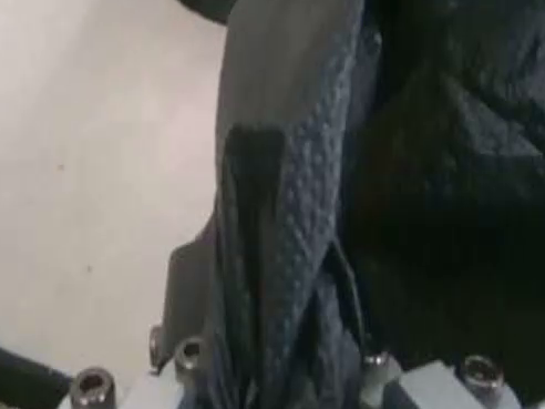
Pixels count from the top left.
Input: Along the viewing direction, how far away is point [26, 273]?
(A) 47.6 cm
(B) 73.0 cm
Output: A
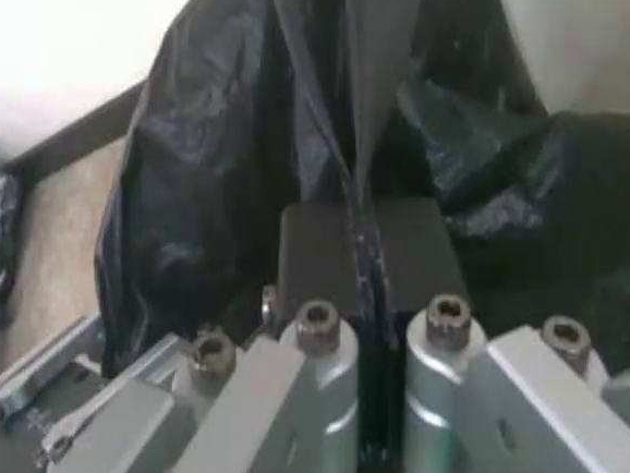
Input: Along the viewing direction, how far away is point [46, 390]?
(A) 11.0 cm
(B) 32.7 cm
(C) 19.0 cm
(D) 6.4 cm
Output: C
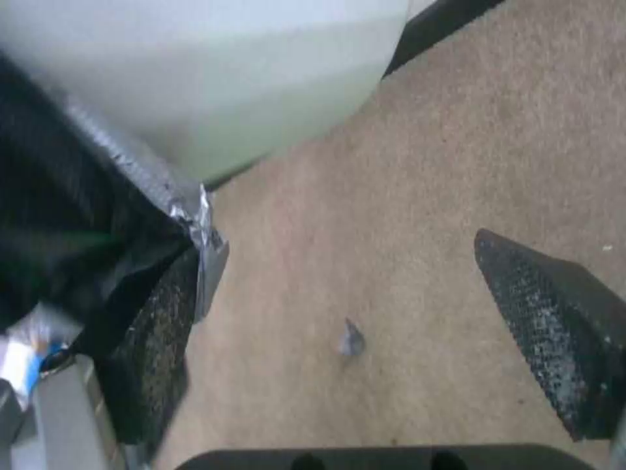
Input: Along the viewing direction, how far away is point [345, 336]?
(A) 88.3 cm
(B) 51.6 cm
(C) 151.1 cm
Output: B
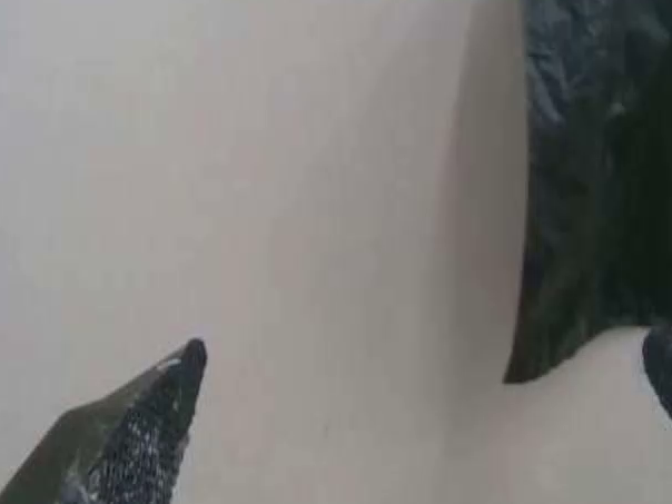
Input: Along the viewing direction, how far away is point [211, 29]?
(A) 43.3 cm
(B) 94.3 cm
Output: A
